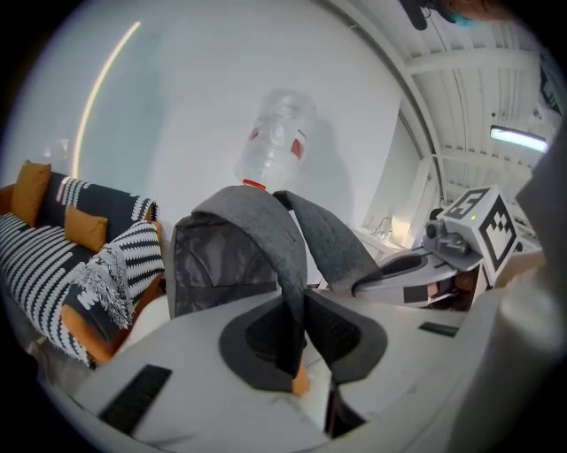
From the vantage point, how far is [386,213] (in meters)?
1.67

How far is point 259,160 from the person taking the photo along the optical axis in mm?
475

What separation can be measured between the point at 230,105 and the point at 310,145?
513 millimetres

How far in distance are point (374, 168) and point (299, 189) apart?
809 millimetres

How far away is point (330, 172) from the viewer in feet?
2.93

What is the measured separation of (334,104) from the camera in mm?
712

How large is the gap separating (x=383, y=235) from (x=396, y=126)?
4.624 feet

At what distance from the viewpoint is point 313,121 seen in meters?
0.52

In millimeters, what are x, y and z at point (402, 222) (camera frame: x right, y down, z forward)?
(2134, -12, 2068)

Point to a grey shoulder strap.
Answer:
(287, 305)

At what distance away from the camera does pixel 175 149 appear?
49.9 centimetres

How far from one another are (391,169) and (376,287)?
1902mm

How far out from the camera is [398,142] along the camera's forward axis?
4.219 ft

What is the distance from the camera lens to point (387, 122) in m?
0.94

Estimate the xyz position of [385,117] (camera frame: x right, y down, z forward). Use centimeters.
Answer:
(93.4, -102.8, 91.0)

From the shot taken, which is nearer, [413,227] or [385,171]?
[385,171]

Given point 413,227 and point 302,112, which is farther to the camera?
point 413,227
